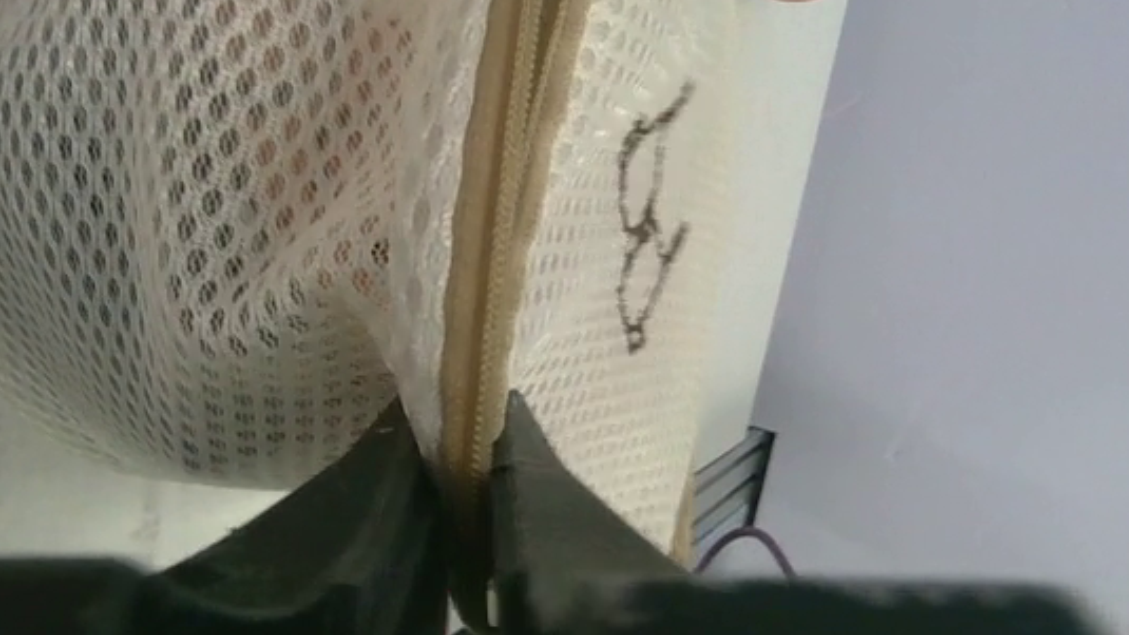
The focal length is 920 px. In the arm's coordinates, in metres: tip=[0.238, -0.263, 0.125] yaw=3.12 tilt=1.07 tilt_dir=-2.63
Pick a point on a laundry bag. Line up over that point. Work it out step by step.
Laundry bag: at (319, 119)
Spot straight below the gripper: (55, 263)
Gap right in the image: about -0.011 m, ignoring height (the point only appears right of the landing spot because of the viewpoint)
Gap up in the image: about 0.047 m
Image right, in the arm's axes = (cos(yaw), sin(yaw)) = (cos(3.12), sin(3.12)) = (-1.000, 0.022)
Image up, in the arm's axes = (-sin(yaw), cos(yaw)) = (-0.022, -1.000)
Move = gap right * image right + gap up * image up = -0.011 * (-1.000, 0.022) + 0.047 * (-0.022, -1.000) = (0.010, -0.047) m
Goal = tip + move = (0.238, -0.263) + (0.010, -0.047) = (0.248, -0.310) m
Distance to move = sqrt(0.010^2 + (-0.047)^2) = 0.048 m
Lined up before the move (within 0.02 m)? 0.048 >= 0.02, so no
